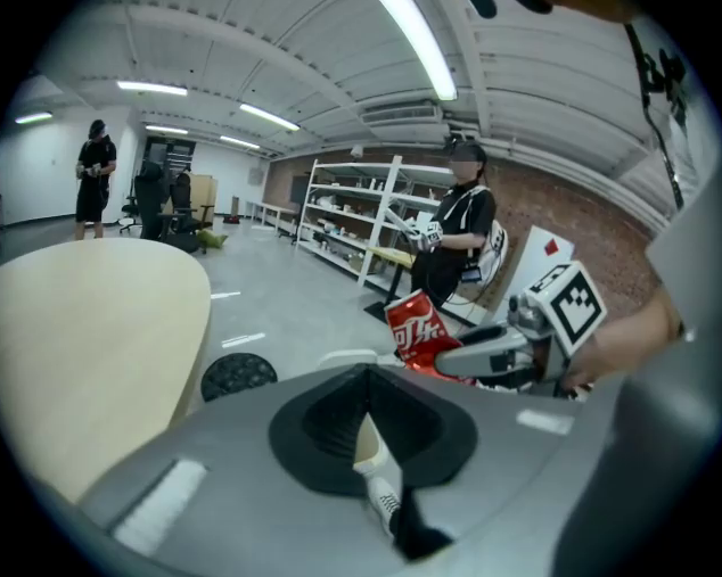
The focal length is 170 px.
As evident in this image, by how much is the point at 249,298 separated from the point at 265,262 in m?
1.083

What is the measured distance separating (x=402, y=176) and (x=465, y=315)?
2.249m

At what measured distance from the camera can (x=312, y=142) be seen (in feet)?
11.482

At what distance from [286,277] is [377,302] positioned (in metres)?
1.240

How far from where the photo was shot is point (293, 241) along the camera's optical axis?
374.4 cm

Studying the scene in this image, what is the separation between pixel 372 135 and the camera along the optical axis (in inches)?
101.37

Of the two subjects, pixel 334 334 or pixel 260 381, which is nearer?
pixel 260 381

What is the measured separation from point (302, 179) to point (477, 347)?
445.6 centimetres

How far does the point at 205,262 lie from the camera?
177.4 centimetres

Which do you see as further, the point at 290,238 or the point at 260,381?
the point at 290,238

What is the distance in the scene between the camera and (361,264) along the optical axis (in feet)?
8.326

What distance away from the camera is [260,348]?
1037 mm

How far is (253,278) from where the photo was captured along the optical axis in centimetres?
183.5

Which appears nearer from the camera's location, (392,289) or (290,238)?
(392,289)

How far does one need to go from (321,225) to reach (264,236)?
61.45 inches

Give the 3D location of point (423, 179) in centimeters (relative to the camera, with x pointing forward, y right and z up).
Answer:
(205.1, 87.2, 152.9)

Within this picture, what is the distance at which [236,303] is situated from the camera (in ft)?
4.418

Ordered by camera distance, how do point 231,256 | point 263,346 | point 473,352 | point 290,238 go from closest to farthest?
1. point 473,352
2. point 263,346
3. point 231,256
4. point 290,238

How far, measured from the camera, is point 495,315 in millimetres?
1527

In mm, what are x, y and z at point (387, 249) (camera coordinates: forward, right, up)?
(1804, 290, 420)

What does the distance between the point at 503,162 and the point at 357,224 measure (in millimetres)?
2588

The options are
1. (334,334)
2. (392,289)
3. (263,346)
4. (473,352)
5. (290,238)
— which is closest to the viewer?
(473,352)

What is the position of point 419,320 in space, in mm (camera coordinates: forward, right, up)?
(187, 66, -37)
